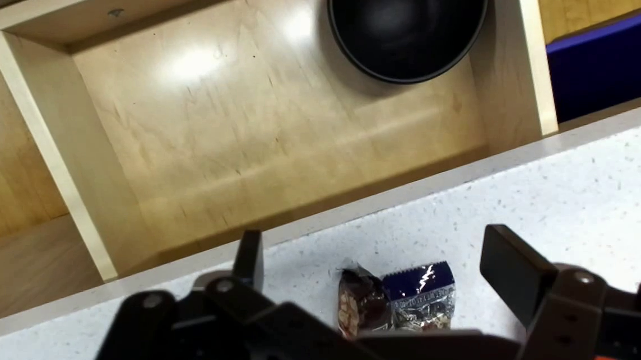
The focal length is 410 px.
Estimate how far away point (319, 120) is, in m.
0.386
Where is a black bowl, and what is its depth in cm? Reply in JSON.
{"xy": [409, 56], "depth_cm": 34.9}
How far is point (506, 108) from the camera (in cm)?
34.1
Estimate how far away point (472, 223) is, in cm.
25.4
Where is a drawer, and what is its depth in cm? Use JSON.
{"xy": [269, 129], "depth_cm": 38.6}
